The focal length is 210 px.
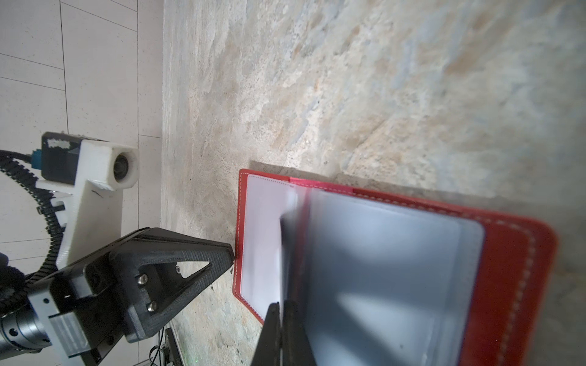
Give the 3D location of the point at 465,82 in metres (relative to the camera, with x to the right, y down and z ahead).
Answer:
(0.059, -0.035, 0.066)

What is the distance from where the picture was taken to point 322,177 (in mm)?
113

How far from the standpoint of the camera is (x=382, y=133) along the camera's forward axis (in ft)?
0.286

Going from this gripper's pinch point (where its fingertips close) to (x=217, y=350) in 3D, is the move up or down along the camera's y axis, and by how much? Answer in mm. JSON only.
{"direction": "down", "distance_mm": 114}

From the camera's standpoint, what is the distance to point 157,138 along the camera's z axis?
1.776 ft

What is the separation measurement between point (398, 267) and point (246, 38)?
192 mm

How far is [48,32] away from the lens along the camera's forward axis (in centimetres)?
40.3

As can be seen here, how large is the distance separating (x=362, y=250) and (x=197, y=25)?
0.333 meters

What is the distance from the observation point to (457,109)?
68 mm

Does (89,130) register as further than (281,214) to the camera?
Yes

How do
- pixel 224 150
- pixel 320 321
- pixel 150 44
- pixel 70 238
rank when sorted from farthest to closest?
pixel 150 44 → pixel 224 150 → pixel 70 238 → pixel 320 321

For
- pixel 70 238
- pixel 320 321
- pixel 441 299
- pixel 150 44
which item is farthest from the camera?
pixel 150 44

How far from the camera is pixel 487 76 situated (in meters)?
0.062

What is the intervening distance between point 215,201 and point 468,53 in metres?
0.221

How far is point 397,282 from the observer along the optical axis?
0.268ft

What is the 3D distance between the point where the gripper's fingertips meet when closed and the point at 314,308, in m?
0.029

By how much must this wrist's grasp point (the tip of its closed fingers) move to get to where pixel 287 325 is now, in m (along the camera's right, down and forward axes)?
(0.003, -0.005, -0.017)

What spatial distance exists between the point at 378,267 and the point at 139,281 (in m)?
0.160

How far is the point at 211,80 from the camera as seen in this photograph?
23.6 centimetres

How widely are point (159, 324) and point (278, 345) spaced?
14.0 centimetres

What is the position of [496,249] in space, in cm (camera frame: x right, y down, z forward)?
(6.4, 1.4, 6.1)

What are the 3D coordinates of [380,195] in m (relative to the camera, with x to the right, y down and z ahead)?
(0.042, -0.001, 0.088)

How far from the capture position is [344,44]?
10.1 centimetres

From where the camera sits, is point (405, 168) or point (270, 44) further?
point (270, 44)

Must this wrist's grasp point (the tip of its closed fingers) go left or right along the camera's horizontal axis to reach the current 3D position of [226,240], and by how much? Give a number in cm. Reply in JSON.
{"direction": "left", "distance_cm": 5.6}

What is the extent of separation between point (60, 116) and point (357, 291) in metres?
0.641

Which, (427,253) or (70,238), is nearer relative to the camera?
(427,253)
